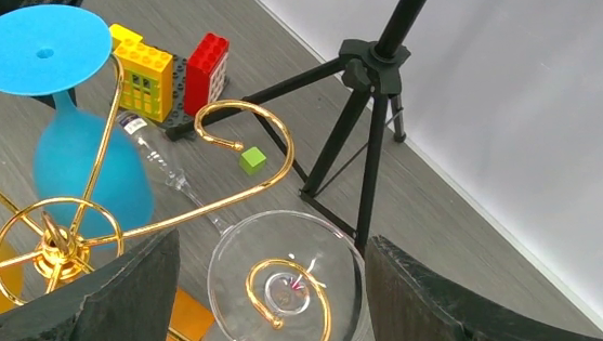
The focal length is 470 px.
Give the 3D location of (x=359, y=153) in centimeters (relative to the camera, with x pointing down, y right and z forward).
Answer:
(-2.5, 8.6, 70.8)

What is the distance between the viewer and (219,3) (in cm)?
80.7

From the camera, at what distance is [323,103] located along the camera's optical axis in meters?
0.744

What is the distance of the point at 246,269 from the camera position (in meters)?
0.211

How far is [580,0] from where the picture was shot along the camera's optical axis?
20.27 inches

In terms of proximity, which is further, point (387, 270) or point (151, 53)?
point (151, 53)

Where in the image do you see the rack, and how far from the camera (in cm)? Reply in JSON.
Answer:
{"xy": [60, 246], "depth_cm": 19.6}

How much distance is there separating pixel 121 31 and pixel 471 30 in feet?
1.602

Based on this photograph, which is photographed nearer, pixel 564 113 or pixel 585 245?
pixel 564 113

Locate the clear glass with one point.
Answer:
(287, 290)

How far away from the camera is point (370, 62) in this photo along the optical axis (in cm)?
41.3

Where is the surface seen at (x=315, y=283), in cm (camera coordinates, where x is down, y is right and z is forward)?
(5.2, 0.6, 21.6)

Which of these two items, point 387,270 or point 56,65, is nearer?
point 387,270

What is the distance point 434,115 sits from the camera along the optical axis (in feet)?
2.327

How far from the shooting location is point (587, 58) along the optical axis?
1.757 feet

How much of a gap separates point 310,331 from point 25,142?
52.8cm

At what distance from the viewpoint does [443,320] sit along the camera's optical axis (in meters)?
0.080

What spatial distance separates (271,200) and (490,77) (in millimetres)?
328

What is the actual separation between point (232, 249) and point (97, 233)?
0.573ft
